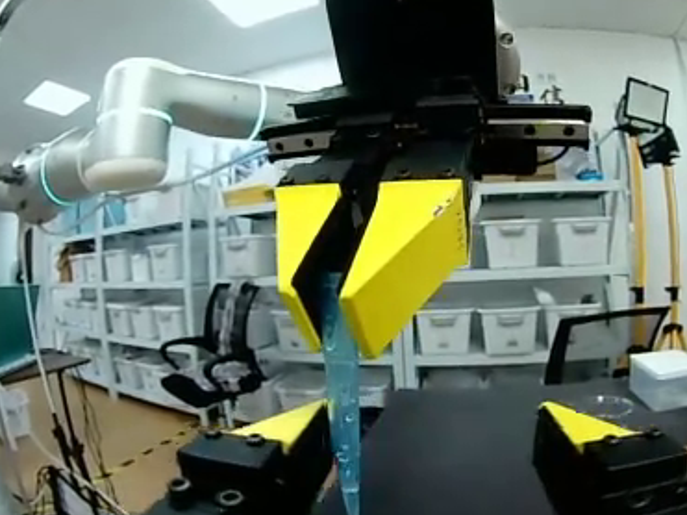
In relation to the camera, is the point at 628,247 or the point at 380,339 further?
the point at 628,247

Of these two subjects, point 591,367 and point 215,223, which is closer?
point 591,367

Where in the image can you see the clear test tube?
(339, 393)

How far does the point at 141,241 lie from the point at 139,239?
3.3 centimetres

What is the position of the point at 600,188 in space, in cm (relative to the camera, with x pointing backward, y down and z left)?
(-155.3, -35.0, -120.7)

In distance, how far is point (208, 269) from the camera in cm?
266.9

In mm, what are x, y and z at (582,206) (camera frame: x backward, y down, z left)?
(-2001, -320, -1402)

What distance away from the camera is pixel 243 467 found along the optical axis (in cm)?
7.5

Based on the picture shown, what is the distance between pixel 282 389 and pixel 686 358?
198.3 cm

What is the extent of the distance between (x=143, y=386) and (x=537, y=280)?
295.1cm

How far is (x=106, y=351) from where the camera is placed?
9.340 feet

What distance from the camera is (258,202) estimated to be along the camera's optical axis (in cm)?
229.8

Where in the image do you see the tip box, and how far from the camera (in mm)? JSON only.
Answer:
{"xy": [667, 376], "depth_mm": 408}

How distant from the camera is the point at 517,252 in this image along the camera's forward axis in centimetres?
172.4

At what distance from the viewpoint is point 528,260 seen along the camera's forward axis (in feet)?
5.611

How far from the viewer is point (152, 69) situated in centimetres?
46.1

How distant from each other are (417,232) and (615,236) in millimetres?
2182

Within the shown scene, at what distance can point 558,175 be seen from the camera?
2.089m

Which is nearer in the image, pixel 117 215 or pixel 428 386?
pixel 428 386
